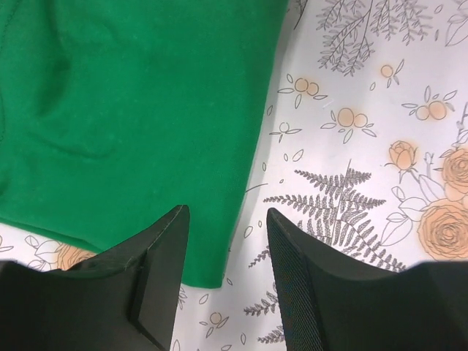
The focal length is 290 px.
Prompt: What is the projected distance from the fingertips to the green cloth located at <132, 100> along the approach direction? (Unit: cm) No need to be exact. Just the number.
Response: 7

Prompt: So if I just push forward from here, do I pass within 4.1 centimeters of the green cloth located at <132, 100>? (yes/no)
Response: No.

